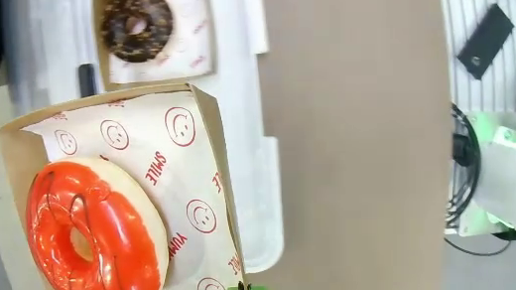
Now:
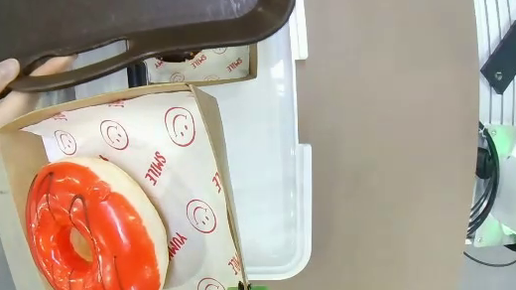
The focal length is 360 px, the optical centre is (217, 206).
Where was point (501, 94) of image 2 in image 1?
[480, 80]
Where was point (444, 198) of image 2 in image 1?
[418, 186]
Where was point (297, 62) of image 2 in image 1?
[258, 55]
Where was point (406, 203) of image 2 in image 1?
[379, 192]
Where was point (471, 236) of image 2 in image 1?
[455, 226]
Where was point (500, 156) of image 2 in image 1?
[481, 143]
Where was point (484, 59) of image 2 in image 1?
[460, 44]
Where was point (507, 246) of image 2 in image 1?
[495, 235]
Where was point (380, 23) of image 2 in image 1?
[343, 12]
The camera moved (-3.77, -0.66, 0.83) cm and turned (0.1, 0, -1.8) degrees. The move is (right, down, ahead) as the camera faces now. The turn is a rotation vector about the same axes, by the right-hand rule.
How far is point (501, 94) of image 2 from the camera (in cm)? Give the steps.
Match in image 1: (480, 80)
Lens distortion: too large to triangulate
Depth: about 48.1 cm
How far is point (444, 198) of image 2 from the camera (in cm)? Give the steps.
Match in image 1: (418, 186)
Lens distortion: too large to triangulate
Depth: about 42.9 cm
